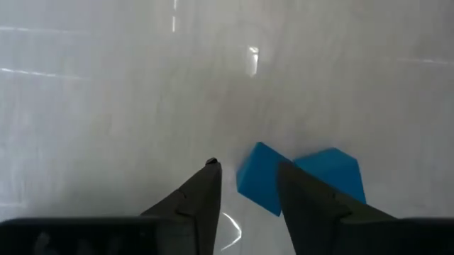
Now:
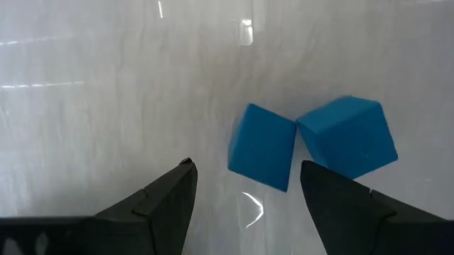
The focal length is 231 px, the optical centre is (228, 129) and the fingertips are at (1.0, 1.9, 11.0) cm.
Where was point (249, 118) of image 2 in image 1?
[257, 153]
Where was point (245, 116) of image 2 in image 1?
[254, 150]
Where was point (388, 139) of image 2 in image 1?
[361, 195]
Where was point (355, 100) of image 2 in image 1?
[339, 153]
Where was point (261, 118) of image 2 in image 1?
[267, 154]
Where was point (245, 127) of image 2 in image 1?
[254, 159]
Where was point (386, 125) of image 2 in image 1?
[360, 182]
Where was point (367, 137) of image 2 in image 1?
[344, 186]
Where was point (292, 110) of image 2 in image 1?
[290, 152]
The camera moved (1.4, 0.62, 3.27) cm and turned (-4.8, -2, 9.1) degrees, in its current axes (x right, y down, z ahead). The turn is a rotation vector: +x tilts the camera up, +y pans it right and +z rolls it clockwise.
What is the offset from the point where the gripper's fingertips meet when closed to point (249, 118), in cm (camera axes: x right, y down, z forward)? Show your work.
Match in image 1: (257, 153)
Lens distortion: small
Corrected for the turn = (257, 153) rotated by (4.8, 2, -9.1) degrees = (267, 128)
Disparity in x = 267 - 249 = 18 px
Pixels from centre = 267 - 228 = 39 px
Depth = (focal length * move right - pixels from centre * move ahead) / disparity = (231 * 1.4 - 39 * 3.27) / 18 = (323.4 - 127.53) / 18 = 195.87 / 18 = 10.9 cm
Right of the camera = (x - centre x) * depth / focal length = (249 - 228) * 10.9 / 231 = 1.0 cm
Down from the camera = (y - centre y) * depth / focal length = (118 - 129) * 10.9 / 231 = -0.5 cm
From the fingertips = (right, down, depth) - fingertips = (1.0, -0.5, 10.9) - (1.0, 1.9, 11.0) = (0.0, -2.4, -0.1) cm
Between the fingers? no
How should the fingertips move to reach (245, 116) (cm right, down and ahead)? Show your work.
Match in image 1: (254, 150)
Lens distortion: small
Corrected for the turn = (254, 150) rotated by (4.8, 2, -9.1) degrees = (264, 126)
Disparity in x = 264 - 245 = 19 px
Pixels from centre = 264 - 228 = 36 px
Depth = (focal length * move right - pixels from centre * move ahead) / disparity = (231 * 1.4 - 36 * 3.27) / 19 = (323.4 - 117.72) / 19 = 205.68 / 19 = 10.8 cm
Right of the camera = (x - centre x) * depth / focal length = (245 - 228) * 10.8 / 231 = 0.8 cm
Down from the camera = (y - centre y) * depth / focal length = (116 - 129) * 10.8 / 231 = -0.6 cm
From the fingertips = (right, down, depth) - fingertips = (0.8, -0.6, 10.8) - (1.0, 1.9, 11.0) = (-0.2, -2.5, -0.2) cm
Between the fingers? no
